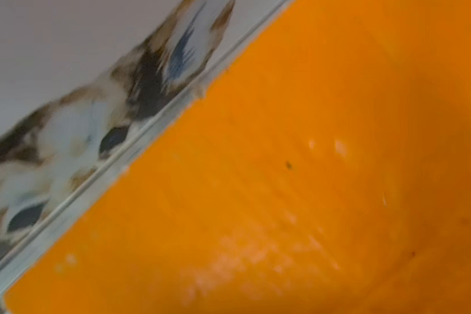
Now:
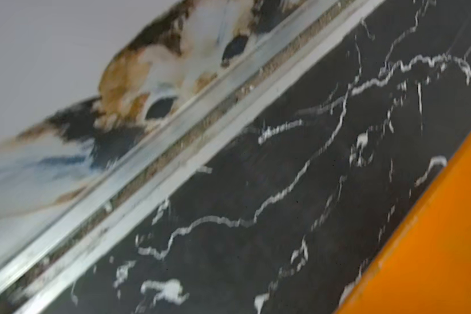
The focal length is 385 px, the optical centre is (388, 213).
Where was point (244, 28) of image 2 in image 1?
[121, 120]
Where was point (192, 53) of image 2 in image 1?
[57, 157]
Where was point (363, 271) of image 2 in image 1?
out of view
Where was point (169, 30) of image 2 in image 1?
[19, 145]
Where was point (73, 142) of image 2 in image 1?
out of view
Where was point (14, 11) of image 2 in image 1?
out of view
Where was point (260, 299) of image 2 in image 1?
out of view
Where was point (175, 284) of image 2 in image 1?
out of view
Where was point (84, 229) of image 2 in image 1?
out of view
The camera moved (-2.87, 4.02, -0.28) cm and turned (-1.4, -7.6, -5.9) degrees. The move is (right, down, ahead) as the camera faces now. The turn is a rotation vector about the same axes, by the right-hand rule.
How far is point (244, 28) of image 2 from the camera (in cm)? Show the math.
In image 1: (121, 120)
Lens distortion: small, but non-square pixels can throw off triangulation
Depth ≈ 25.3 cm
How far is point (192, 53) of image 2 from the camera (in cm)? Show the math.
In image 1: (57, 157)
Lens distortion: small, but non-square pixels can throw off triangulation
Depth ≈ 23.3 cm
